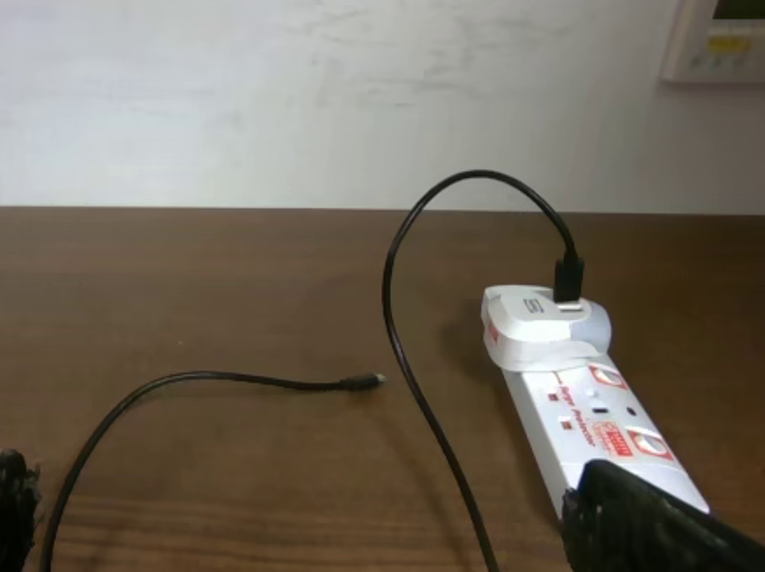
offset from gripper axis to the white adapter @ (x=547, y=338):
right by 140 mm, down by 100 mm
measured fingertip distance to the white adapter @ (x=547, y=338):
276 mm
